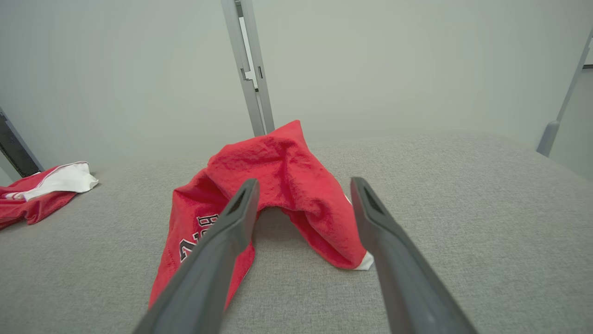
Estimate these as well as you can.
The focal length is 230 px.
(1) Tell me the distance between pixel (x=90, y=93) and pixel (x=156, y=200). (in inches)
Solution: 27.7 in
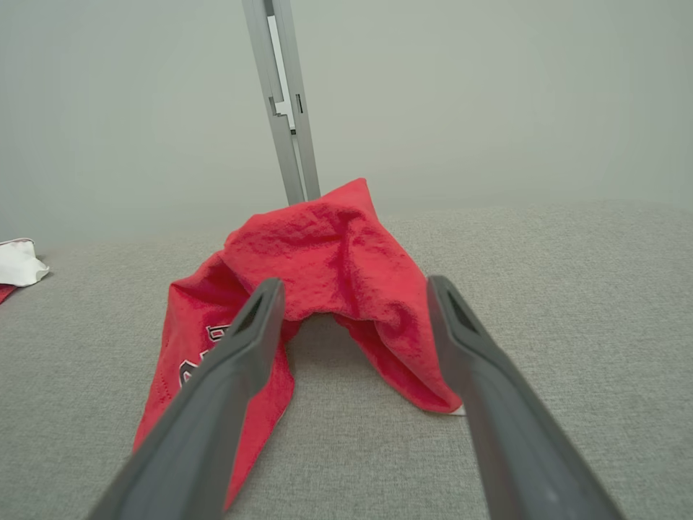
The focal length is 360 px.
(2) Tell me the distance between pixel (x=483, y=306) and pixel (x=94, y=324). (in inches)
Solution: 14.0 in
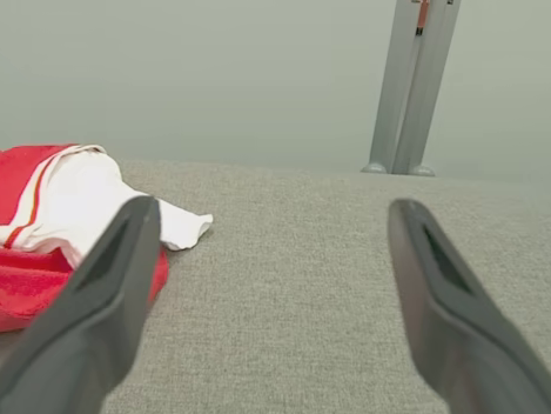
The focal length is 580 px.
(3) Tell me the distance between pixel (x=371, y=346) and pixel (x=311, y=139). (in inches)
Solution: 20.2 in
